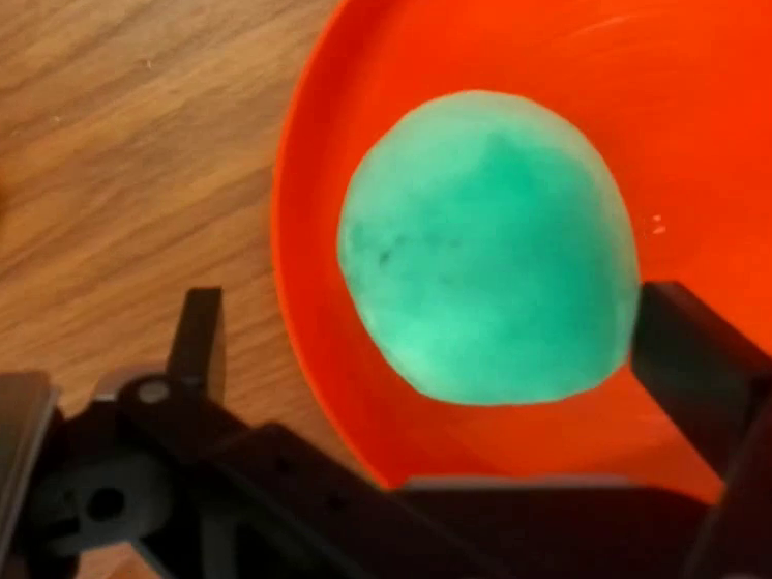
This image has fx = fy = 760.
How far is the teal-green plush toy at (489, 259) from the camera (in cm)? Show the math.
Actual size ~ 6.8 cm
Edge pixels: (433, 101), (541, 402)
Size in pixels = sqrt((541 - 433)**2 + (402 - 101)**2) = 320 px
Depth = focal length * actual size / size in pixels = 760 * 6.8 / 320 = 16.1 cm
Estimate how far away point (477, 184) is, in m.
0.151
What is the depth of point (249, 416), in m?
0.234
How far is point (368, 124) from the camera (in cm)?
20.6
